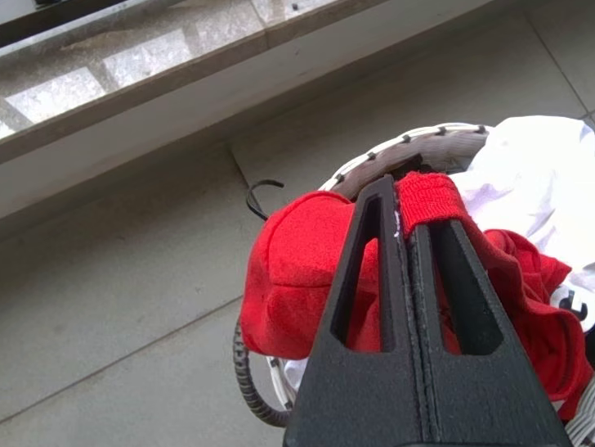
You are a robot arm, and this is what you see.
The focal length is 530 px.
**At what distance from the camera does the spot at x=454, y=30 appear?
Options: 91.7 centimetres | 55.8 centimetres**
91.7 centimetres

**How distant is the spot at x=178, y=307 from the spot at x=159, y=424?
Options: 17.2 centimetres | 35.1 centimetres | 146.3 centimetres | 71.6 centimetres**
17.2 centimetres

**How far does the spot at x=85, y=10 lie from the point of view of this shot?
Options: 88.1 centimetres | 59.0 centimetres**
59.0 centimetres

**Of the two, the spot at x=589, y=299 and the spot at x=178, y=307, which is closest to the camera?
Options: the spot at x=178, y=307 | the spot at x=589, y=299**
the spot at x=589, y=299

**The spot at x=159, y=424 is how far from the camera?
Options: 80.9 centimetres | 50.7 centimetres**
80.9 centimetres

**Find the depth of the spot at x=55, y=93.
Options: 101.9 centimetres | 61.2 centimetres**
61.2 centimetres

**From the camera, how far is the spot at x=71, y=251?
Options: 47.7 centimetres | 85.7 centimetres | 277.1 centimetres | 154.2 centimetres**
85.7 centimetres

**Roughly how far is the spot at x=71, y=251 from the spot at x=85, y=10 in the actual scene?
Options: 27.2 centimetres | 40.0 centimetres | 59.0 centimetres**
40.0 centimetres

